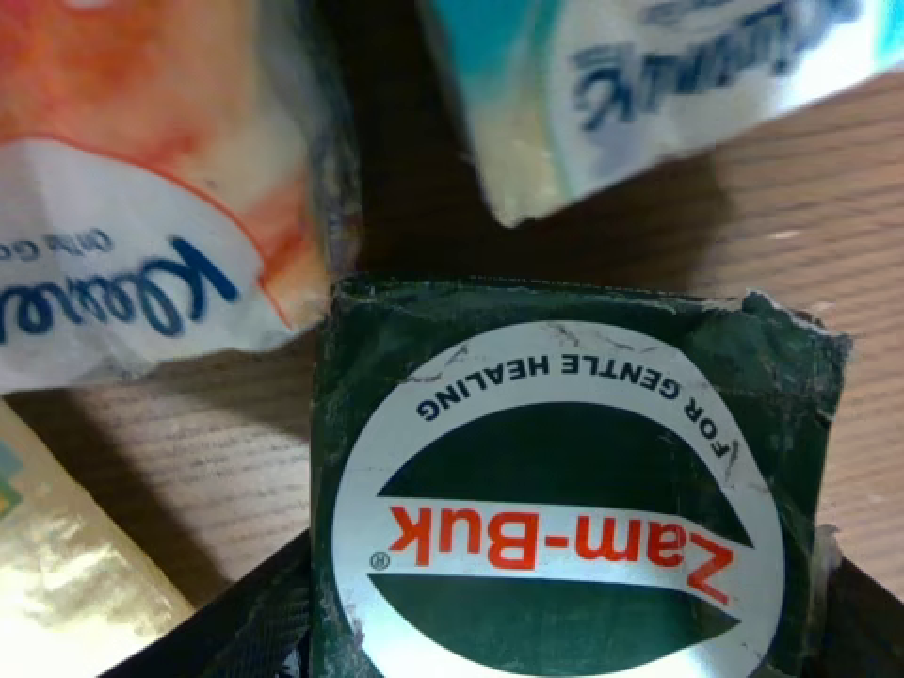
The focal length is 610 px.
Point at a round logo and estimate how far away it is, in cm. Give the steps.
Pixel: (558, 533)
Endpoints: (338, 500), (771, 500)
Apparent span = 771 - 338 = 433 px
Actual span ≈ 5.0 cm
Distance = focal length * actual span / apparent span = 610 * 5.0 / 433 = 7.0 cm
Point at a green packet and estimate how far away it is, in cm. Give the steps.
Pixel: (569, 432)
Endpoints: (313, 475), (818, 492)
Apparent span = sqrt((818 - 313)^2 + (492 - 475)^2) = 505 px
Actual span ≈ 5.9 cm
Distance = focal length * actual span / apparent span = 610 * 5.9 / 505 = 7.1 cm
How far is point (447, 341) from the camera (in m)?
0.068
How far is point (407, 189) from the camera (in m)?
0.087
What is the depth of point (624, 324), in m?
0.068
